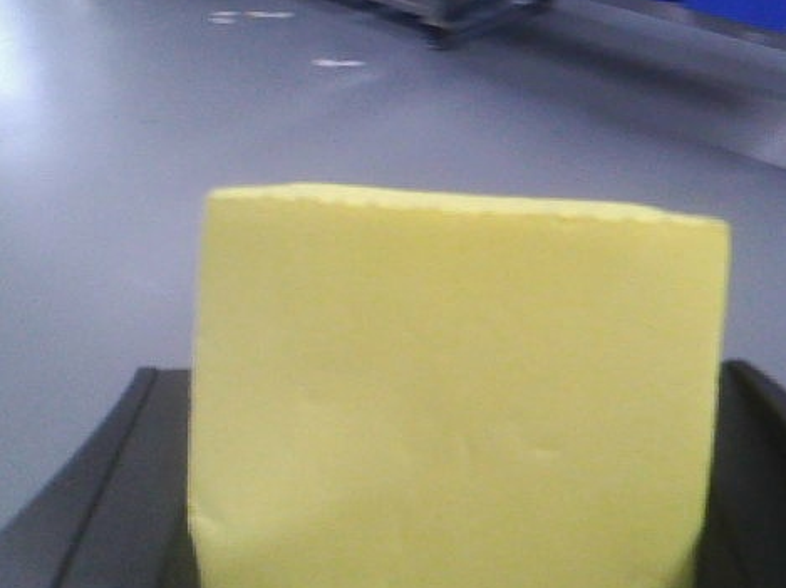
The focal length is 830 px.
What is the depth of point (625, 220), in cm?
8.7
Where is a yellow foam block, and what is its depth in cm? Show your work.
Pixel: (449, 409)
Opposite edges: (192, 399), (712, 433)
Span in pixels = sqrt((712 - 192)**2 + (433 - 399)**2) = 521 px
Actual span ~ 5.8 cm
Distance = focal length * actual span / span in pixels = 830 * 5.8 / 521 = 9.2 cm
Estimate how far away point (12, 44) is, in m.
2.87
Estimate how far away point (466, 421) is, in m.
0.09
